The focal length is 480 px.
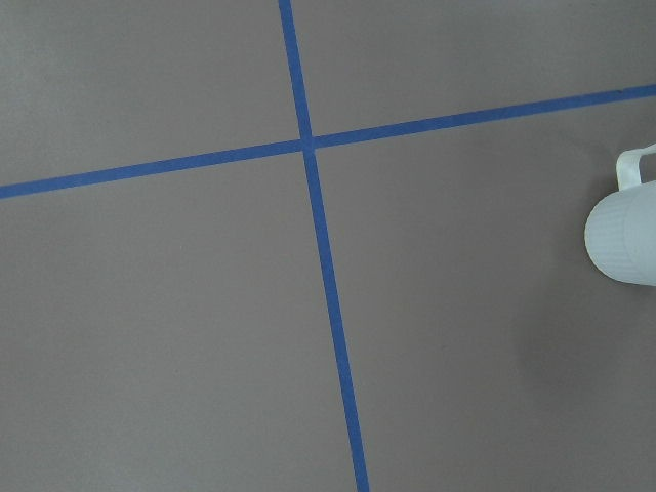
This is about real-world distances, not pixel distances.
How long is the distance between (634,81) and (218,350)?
1.360 feet

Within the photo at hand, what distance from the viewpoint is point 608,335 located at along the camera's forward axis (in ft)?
1.300

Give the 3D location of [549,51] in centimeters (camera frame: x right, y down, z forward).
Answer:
(18.6, -16.6, 39.9)

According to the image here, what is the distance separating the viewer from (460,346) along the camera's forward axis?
0.394 m

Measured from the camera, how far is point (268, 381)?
39.0 centimetres

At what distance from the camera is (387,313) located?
1.291ft

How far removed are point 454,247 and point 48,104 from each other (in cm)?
35.6

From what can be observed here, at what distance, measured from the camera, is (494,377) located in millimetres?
394

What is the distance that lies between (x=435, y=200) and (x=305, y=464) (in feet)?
0.794

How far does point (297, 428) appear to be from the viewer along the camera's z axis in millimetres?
390

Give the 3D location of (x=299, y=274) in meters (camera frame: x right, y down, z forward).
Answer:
(-0.024, 0.021, 0.393)

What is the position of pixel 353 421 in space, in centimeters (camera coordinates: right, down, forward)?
(2.0, 14.2, 39.1)

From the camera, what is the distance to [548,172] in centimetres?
39.8

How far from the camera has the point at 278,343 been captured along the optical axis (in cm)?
39.1

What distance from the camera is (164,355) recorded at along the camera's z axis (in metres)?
0.389

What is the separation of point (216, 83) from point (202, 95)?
16mm

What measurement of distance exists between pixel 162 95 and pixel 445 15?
245mm

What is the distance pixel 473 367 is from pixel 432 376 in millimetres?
35
